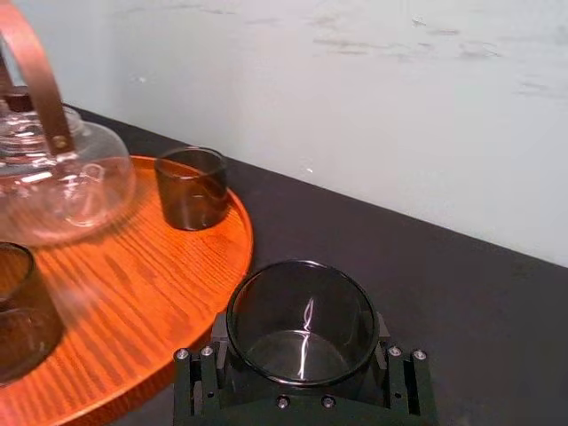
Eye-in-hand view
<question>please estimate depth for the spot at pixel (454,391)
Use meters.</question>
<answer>~0.218 m</answer>
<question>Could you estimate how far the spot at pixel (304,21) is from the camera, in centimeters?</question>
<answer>~36.1 cm</answer>
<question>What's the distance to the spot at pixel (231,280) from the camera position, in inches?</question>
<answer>~11.2 in</answer>
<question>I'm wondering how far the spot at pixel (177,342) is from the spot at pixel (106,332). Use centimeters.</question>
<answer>~5.0 cm</answer>
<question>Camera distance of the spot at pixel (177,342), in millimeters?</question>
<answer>~234 mm</answer>
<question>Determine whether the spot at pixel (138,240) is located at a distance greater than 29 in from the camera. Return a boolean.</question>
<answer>false</answer>
